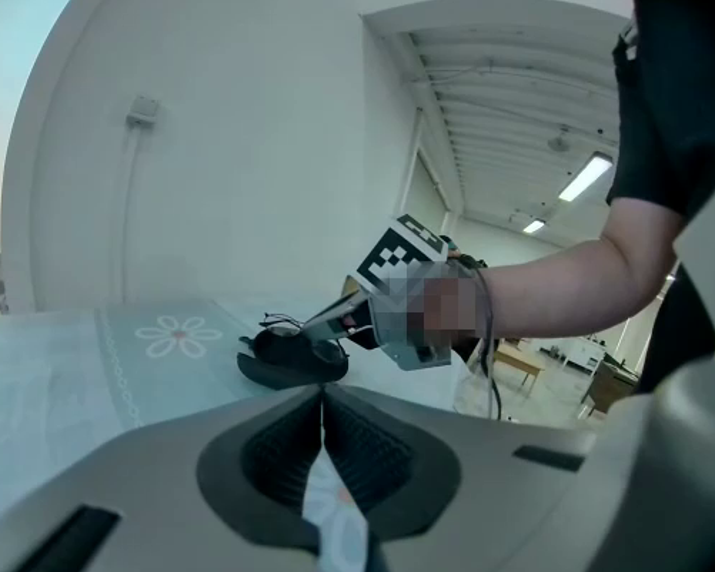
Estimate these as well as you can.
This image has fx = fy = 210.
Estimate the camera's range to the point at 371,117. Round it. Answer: 117 cm
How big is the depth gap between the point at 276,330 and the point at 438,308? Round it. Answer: 16 cm
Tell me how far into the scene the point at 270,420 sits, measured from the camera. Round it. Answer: 7 cm
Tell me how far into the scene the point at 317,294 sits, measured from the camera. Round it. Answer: 80 cm
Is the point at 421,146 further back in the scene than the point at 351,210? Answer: yes
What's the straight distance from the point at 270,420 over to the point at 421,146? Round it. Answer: 273 cm
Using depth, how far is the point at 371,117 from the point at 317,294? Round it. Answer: 119 cm
